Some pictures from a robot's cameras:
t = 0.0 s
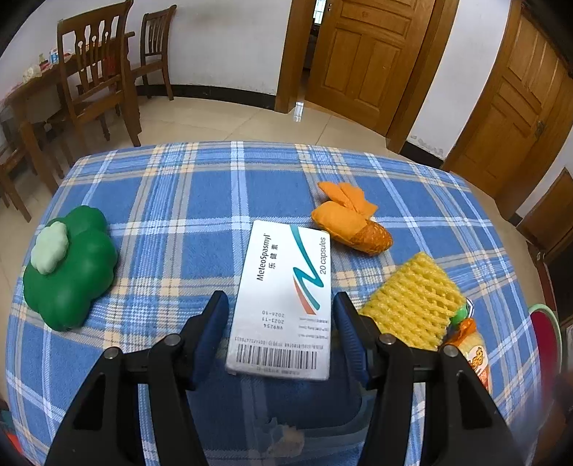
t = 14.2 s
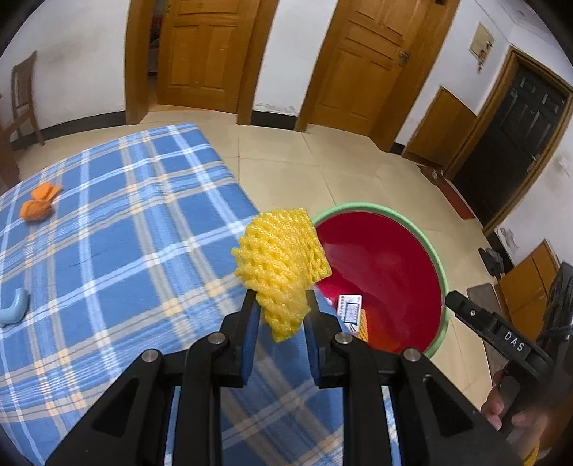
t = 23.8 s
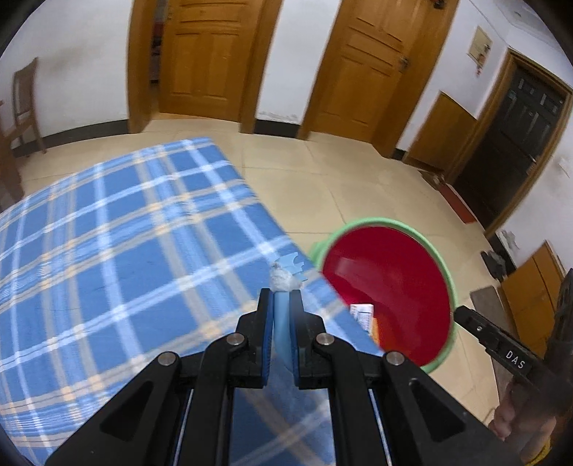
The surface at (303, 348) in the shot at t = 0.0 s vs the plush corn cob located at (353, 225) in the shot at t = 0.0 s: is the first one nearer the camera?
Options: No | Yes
Yes
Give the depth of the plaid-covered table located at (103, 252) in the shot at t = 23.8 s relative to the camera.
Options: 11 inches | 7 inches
7 inches
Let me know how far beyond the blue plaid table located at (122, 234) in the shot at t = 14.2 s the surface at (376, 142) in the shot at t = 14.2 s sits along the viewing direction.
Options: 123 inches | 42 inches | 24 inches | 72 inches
72 inches
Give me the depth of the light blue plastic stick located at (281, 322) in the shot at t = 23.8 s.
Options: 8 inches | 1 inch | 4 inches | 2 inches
4 inches
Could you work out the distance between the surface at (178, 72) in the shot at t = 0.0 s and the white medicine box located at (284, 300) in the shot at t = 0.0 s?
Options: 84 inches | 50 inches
84 inches
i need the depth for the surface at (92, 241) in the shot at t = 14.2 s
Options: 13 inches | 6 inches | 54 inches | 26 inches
6 inches
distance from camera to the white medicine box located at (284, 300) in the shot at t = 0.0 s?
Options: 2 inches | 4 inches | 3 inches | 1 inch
4 inches
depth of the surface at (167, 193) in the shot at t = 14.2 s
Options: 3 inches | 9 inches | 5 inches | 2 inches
9 inches
